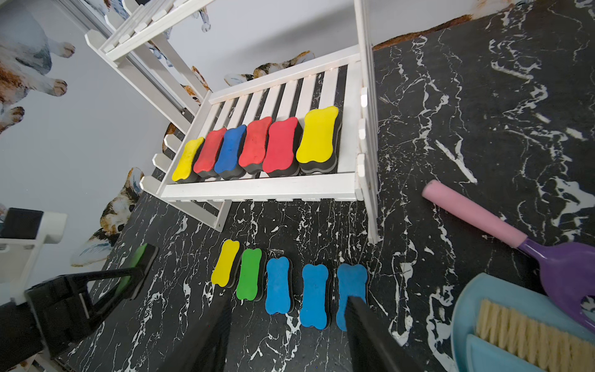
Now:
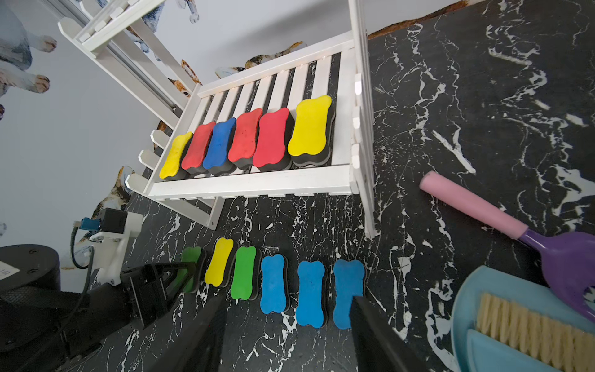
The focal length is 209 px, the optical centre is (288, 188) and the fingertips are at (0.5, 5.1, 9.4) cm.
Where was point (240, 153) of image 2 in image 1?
[250, 158]
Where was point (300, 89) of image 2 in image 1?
[307, 99]
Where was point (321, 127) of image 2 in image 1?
[328, 136]
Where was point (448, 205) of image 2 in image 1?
[450, 213]
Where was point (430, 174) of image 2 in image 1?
[433, 183]
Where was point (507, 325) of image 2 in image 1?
[506, 332]
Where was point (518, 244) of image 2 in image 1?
[518, 252]
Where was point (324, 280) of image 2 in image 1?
[328, 283]
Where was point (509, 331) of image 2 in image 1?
[507, 337]
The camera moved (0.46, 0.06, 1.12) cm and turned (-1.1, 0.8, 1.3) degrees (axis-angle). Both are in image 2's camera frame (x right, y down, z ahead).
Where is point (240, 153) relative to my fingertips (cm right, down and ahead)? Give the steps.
In image 1: (250, 158)
Lens distortion: small
Corrected for the turn = (250, 158) rotated by (1.1, -0.8, -1.3) degrees = (246, 155)
Shift in x = 246 - 240 = 6 px, too small to triangulate
Depth: about 23.6 cm
Right of the camera: about -5.5 cm
Down from the camera: about -3.7 cm
From the fingertips = (right, down, depth) - fingertips = (-5.5, -3.7, 23.6) - (0.5, 5.1, 9.4) = (-6.0, -8.8, 14.2) cm
Between the fingers? no
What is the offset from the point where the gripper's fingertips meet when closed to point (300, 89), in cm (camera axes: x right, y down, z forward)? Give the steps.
In image 1: (307, 99)
Lens distortion: small
Corrected for the turn = (307, 99) rotated by (1.1, -0.8, -1.3) degrees = (302, 94)
Shift in y = 94 - 89 = 5 px, too small to triangulate
Depth: about 27.5 cm
Right of the camera: about 1.5 cm
Down from the camera: about -12.2 cm
From the fingertips = (right, down, depth) - fingertips = (1.5, -12.2, 27.5) - (0.5, 5.1, 9.4) = (1.0, -17.3, 18.1) cm
Between the fingers? no
